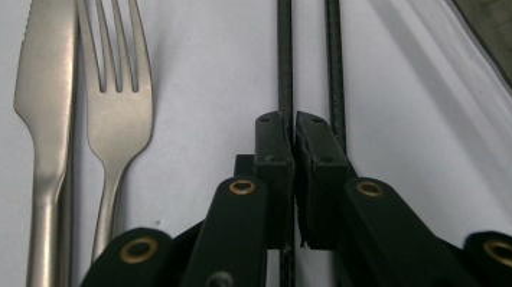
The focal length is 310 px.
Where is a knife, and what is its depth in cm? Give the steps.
Position in the image: (45, 72)
Edge pixels: (17, 112), (70, 114)
Size in the image = √((70 − 17)² + (114 − 112)²) = 53 px
True size ≈ 1.9 cm
Depth = focal length × true size / size in the image = 310 × 1.9 / 53 = 11.1 cm
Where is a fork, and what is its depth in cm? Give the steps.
Position in the image: (120, 95)
Edge pixels: (86, 115), (151, 111)
Size in the image = √((151 − 86)² + (115 − 111)²) = 65 px
True size ≈ 2.3 cm
Depth = focal length × true size / size in the image = 310 × 2.3 / 65 = 11.0 cm
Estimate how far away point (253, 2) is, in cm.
12.7
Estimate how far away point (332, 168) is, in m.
0.070
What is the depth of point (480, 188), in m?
0.110
